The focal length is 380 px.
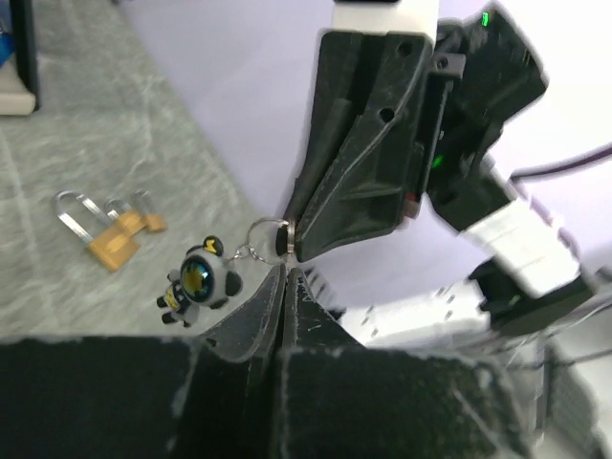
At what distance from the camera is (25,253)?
400 mm

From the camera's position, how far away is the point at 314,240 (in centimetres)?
16.4

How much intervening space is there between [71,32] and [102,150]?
0.797ft

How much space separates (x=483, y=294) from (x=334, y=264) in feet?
1.34

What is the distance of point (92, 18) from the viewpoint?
2.235ft

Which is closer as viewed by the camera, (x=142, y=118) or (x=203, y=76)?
(x=142, y=118)

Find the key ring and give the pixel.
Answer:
(271,233)

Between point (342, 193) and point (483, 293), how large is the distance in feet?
1.29

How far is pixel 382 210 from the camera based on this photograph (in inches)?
7.94

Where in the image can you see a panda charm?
(197, 279)

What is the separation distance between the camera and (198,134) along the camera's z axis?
77.7cm

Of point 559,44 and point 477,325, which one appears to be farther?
point 559,44

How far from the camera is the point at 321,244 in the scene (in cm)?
17.0

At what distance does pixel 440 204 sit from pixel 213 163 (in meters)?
0.57

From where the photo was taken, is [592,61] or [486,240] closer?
[486,240]

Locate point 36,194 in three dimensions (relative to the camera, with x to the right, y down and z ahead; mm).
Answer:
(-319, -44, 440)

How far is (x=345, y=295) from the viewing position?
88.1cm

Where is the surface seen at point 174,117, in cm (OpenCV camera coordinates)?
(-25.8, -22.8, 74.0)

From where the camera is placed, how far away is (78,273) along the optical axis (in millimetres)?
436
